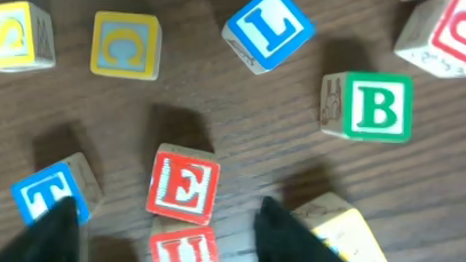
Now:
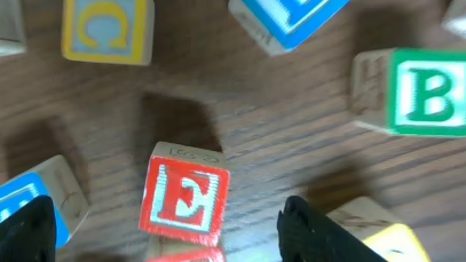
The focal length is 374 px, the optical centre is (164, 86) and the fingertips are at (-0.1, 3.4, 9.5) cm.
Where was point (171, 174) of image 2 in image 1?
[173, 166]
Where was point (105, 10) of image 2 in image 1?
[125, 36]
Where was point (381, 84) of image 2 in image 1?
[339, 98]
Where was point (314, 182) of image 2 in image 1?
[289, 179]
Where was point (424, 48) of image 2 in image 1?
[378, 72]
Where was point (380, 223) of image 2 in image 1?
[338, 210]
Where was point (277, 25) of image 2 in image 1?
[259, 51]
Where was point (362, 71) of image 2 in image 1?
[327, 89]
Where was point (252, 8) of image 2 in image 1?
[239, 37]
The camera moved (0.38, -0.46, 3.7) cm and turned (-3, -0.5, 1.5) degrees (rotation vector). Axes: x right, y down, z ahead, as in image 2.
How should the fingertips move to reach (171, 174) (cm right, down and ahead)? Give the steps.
Same point in image 1: (173, 166)
Lens distortion: small
With the camera's turn undone = (173, 166) rotated by (3, 0.5, -1.5) degrees = (178, 145)
Disparity in y = 145 - 174 = -29 px
Pixels from centre = 145 - 86 = 59 px
Depth = (focal length * move down - pixels from centre * move ahead) / disparity = (374 * (-0.46) - 59 * 3.7) / (-29) = (-172.04 - 218.3) / (-29) = -390.34 / (-29) = 13.5 cm
Right of the camera = (x - centre x) * depth / focal length = (171 - 164) * 13.5 / 374 = 0.3 cm
Down from the camera = (y - centre y) * depth / focal length = (174 - 86) * 13.5 / 374 = 3.2 cm
Offset = (right, down, depth) - fingertips = (0.3, 3.2, 13.5) - (-0.1, 3.4, 9.5) = (0.4, -0.2, 4.0) cm
Between the fingers? no
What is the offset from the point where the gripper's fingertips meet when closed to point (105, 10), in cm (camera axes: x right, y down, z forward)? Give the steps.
Same point in image 1: (125, 36)
Lens distortion: small
With the camera's turn undone = (125, 36) rotated by (3, 0.5, -1.5) degrees = (126, 17)
Disparity in x = 126 - 105 = 21 px
Pixels from centre = 126 - 164 = -38 px
Depth = (focal length * move right - pixels from centre * move ahead) / disparity = (374 * 0.38 - (-38) * 3.7) / 21 = (142.12 - (-140.6)) / 21 = 282.72 / 21 = 13.5 cm
Right of the camera = (x - centre x) * depth / focal length = (105 - 164) * 13.5 / 374 = -2.1 cm
Down from the camera = (y - centre y) * depth / focal length = (10 - 86) * 13.5 / 374 = -2.7 cm
Offset = (right, down, depth) - fingertips = (-2.1, -2.7, 13.5) - (-0.1, 3.4, 9.5) = (-2.0, -6.1, 4.0) cm
Between the fingers? no
